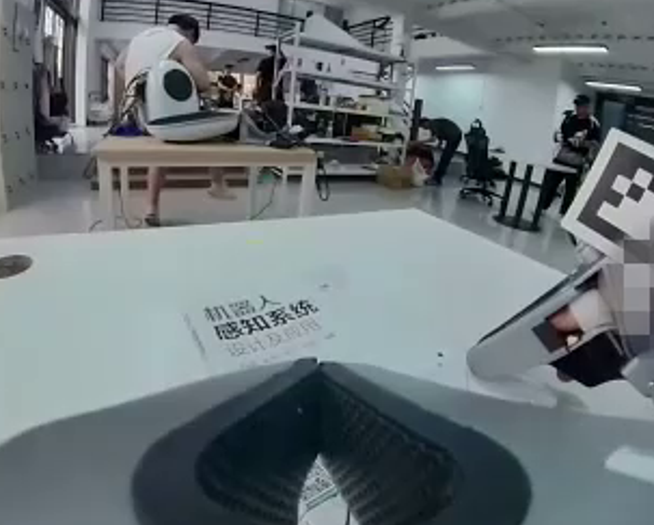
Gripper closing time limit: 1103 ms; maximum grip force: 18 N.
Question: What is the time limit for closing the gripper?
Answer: The gripper closing time limit is 1103 ms.

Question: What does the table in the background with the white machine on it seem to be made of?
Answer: It seems to be made of light-coloured wood.

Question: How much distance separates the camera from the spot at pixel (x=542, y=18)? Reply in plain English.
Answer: Approximately 3.48 meters.

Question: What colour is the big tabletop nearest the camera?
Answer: The tabletop is white.

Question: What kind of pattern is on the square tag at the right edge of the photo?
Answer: Black and white blocks

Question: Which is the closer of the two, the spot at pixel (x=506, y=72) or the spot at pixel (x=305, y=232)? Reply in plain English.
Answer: The spot at pixel (x=305, y=232).

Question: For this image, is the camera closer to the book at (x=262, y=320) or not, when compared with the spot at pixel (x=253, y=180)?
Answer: Yes.

